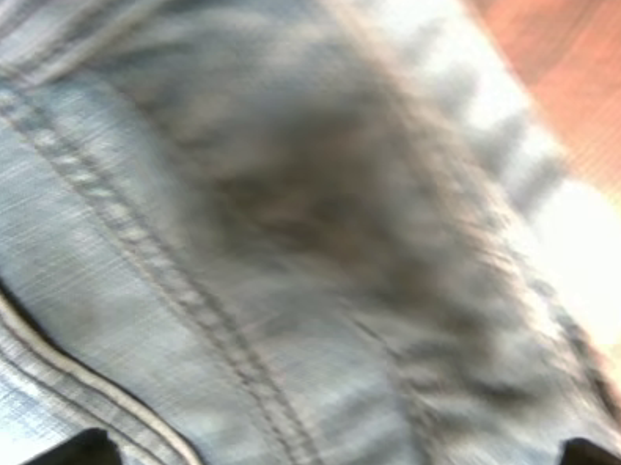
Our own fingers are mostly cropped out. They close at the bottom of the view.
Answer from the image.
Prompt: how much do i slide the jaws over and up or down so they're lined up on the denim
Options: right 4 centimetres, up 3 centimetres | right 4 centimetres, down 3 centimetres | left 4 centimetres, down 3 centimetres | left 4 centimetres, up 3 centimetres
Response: left 4 centimetres, up 3 centimetres

